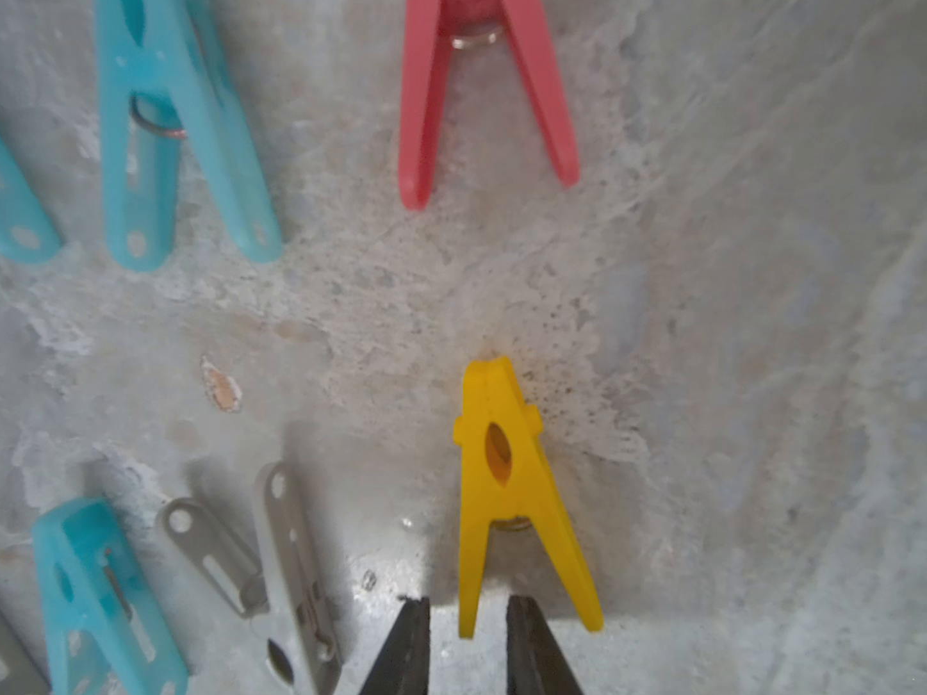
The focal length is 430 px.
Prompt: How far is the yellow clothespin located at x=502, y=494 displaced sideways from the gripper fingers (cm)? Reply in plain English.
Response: For the fingers to line up with the yellow clothespin located at x=502, y=494, the hand should shift 0.6 cm right.

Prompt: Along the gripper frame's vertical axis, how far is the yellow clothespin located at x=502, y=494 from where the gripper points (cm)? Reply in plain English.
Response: The TCP, moving up or down in the tool frame to center on the yellow clothespin located at x=502, y=494, needs to go 3.1 cm up.

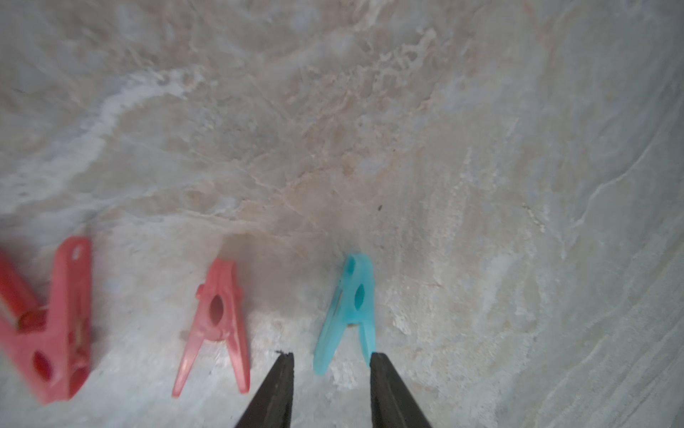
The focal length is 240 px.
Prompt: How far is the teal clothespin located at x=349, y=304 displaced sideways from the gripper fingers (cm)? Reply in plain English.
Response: For the fingers to line up with the teal clothespin located at x=349, y=304, the hand should shift 0.7 cm right.

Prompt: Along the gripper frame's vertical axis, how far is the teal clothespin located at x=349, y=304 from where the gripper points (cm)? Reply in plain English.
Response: The TCP, moving up or down in the tool frame to center on the teal clothespin located at x=349, y=304, needs to go 1.2 cm up.

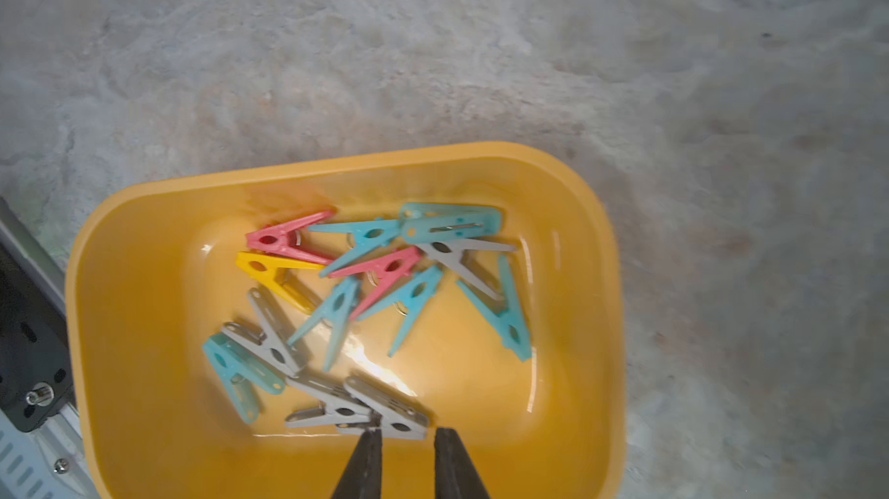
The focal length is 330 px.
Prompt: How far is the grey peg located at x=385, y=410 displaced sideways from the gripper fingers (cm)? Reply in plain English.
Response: For the fingers to line up with the grey peg located at x=385, y=410, the hand should shift 1.6 cm left.

